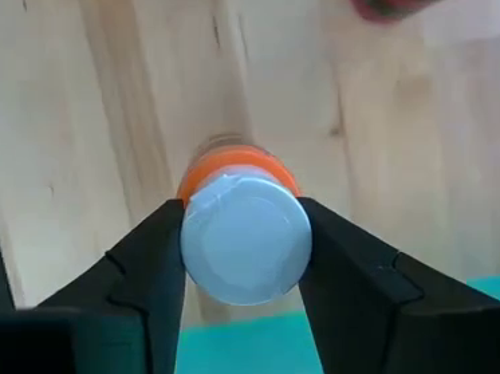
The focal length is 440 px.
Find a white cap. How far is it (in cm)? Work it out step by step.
Position in the image: (245, 225)
Endpoints: (198, 192), (292, 286)
Apparent span = sqrt((292 - 198)^2 + (286 - 192)^2) = 133 px
True span: about 2.8 cm
Depth = focal length * true span / apparent span = 440 * 2.8 / 133 = 9.3 cm
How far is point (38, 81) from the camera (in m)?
0.220
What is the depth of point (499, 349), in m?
0.042
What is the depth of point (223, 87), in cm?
21.6
